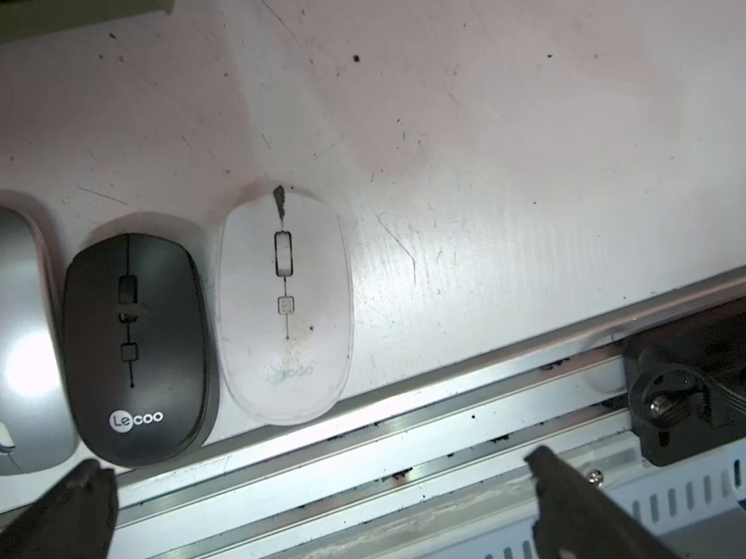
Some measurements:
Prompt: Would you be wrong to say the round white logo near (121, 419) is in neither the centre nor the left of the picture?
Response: yes

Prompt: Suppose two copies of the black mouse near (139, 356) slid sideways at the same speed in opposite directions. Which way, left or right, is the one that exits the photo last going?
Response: right

